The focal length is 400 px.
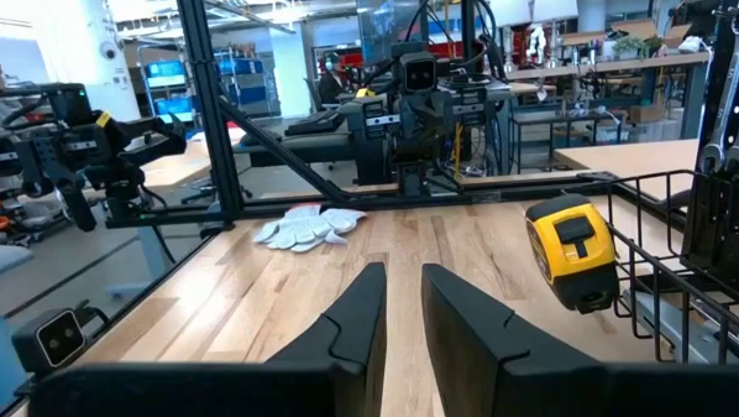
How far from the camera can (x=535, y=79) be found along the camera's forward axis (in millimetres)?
2584

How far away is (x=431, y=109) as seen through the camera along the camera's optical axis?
57.4cm

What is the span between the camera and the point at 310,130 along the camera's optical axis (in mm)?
1215

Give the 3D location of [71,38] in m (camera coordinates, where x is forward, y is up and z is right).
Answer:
(2.928, 1.228, -2.165)

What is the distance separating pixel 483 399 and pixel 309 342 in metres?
0.030

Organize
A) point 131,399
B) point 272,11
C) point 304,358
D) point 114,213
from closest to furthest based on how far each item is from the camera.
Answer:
point 131,399 → point 304,358 → point 114,213 → point 272,11

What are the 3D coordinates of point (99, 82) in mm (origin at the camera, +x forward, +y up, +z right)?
(3053, 954, -2043)

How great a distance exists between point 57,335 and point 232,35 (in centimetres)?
413.1

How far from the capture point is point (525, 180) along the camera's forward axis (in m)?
0.813

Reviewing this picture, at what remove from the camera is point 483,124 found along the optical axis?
2.023 feet

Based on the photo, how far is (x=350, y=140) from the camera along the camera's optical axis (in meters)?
1.114

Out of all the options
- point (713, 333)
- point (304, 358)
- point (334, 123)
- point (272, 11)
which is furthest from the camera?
point (272, 11)

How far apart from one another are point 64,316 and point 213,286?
0.562 feet

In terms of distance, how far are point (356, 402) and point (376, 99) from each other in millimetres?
568

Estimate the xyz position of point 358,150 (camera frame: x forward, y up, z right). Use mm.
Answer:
(1107, 157, -28)

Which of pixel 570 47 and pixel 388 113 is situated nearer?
pixel 388 113

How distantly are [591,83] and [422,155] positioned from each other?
7.823 feet

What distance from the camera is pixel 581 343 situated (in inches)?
14.45

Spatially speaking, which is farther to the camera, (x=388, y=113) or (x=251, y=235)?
(x=251, y=235)

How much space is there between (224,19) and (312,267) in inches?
159.45

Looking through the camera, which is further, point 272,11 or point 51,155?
point 272,11

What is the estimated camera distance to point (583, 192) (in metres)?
0.743

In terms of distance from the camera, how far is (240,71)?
395.1 cm
